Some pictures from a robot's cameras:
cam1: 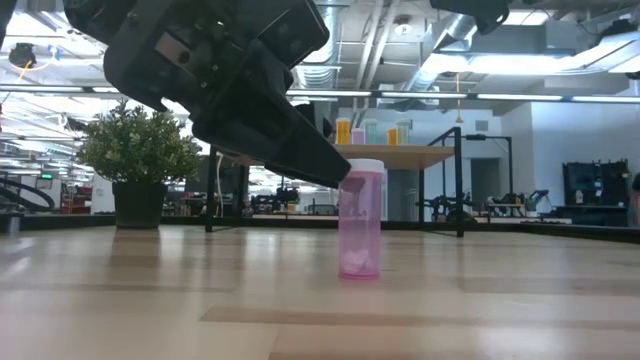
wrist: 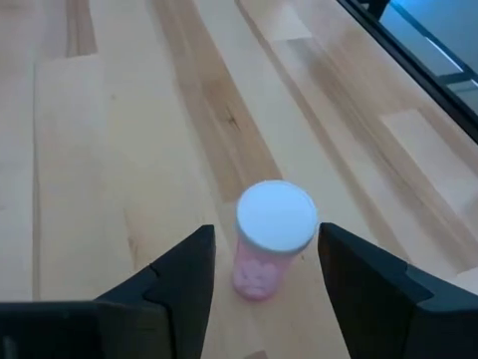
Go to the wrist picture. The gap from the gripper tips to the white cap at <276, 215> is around 10 mm.
